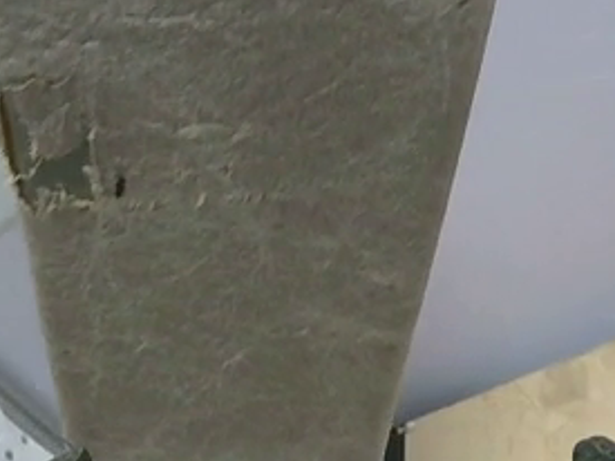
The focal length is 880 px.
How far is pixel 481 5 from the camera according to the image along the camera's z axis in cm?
11.4

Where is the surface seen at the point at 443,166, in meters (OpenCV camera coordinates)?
(0.020, -0.009, 0.132)

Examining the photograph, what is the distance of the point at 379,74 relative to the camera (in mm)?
120

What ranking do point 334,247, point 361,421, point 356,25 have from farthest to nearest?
1. point 361,421
2. point 334,247
3. point 356,25

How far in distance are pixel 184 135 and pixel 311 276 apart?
0.035 metres

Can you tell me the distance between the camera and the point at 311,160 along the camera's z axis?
0.130 meters

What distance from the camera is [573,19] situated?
0.587 m

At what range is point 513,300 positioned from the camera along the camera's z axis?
0.715 m

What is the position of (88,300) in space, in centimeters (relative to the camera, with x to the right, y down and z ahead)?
(-3.6, 1.2, 14.8)

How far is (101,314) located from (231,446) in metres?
0.048

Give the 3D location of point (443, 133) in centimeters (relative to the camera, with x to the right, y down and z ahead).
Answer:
(2.0, -1.4, 12.7)

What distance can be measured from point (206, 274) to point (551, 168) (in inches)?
21.29

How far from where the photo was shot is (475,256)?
0.696m

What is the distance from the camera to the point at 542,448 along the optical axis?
661 mm

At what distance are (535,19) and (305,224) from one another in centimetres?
49.5

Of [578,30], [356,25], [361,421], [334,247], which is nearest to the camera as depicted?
[356,25]

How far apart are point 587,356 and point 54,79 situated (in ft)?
2.163

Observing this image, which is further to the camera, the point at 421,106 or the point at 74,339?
the point at 74,339

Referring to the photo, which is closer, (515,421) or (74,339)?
(74,339)

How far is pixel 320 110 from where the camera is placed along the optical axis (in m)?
0.124

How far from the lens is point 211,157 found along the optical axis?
0.421 feet

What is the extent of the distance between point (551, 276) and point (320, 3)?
62.0cm
